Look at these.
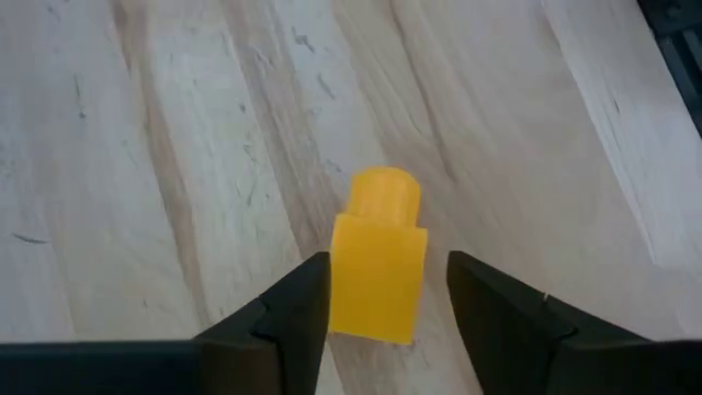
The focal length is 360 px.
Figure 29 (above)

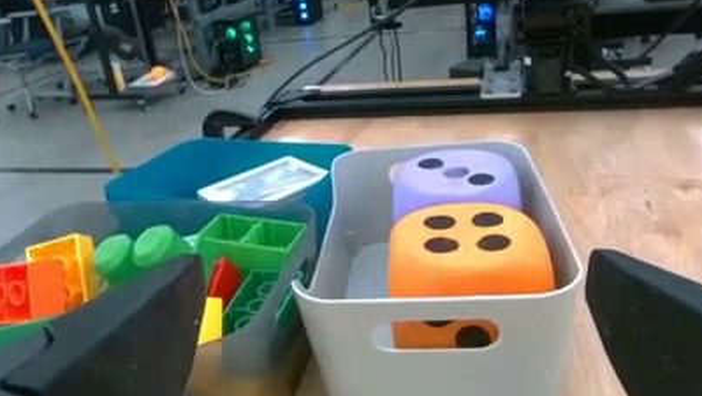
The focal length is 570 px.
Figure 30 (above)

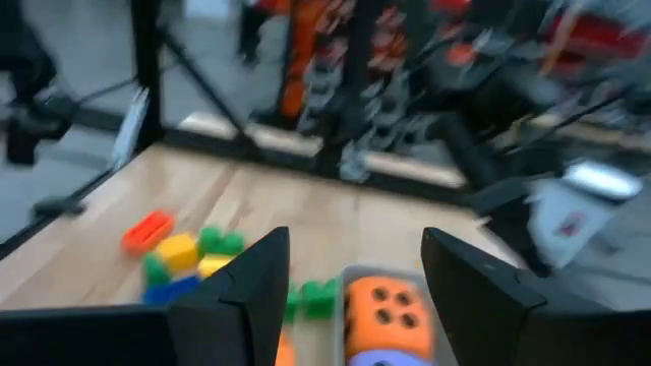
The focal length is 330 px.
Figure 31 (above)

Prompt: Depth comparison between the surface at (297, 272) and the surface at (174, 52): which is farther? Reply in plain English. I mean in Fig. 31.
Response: The surface at (174, 52) lies farther out.

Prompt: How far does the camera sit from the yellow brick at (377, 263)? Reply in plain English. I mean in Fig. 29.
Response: Close to 10.7 centimeters.

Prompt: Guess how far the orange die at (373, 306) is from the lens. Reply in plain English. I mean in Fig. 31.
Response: Estimated at 31.5 centimeters.

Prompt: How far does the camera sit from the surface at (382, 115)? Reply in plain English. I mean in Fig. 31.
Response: Estimated at 236.5 centimeters.

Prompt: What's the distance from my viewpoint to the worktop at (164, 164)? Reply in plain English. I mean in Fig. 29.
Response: 14.9 centimeters from the camera.

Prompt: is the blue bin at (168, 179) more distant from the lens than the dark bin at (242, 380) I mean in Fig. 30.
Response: yes

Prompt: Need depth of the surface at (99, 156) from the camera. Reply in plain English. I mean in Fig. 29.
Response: The surface at (99, 156) sits about 14.8 centimeters away.

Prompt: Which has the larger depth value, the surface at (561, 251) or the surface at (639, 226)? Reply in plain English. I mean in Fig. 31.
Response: The surface at (639, 226), by depth.

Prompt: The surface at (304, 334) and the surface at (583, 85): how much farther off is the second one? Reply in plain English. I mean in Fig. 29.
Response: It's 8.7 centimeters deeper.

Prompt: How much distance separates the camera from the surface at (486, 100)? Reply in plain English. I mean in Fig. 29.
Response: 15.8 centimeters from the camera.

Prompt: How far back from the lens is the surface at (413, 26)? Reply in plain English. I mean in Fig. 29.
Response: Somewhere near 16.1 centimeters.

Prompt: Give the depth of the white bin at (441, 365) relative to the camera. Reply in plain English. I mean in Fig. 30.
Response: 27.5 centimeters or so.

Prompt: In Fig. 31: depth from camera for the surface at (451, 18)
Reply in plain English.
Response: I'd estimate 201.3 centimeters.

